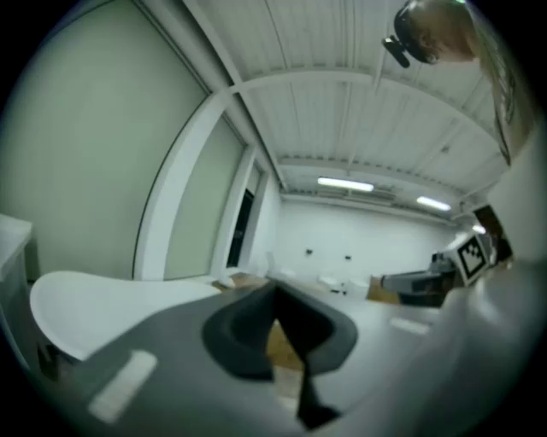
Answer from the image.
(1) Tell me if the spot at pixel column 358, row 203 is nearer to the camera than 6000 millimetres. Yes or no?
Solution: yes
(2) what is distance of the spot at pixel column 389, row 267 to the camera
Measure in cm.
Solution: The camera is 288.7 centimetres from the spot at pixel column 389, row 267.
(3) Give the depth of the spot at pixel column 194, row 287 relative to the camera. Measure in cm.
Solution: Estimated at 104.1 centimetres.
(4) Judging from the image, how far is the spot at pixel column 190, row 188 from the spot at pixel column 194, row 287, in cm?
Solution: Around 101.3 centimetres.
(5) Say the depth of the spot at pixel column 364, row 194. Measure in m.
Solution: Roughly 3.009 metres.
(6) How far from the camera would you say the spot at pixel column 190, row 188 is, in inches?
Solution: Its depth is about 47.6 inches.
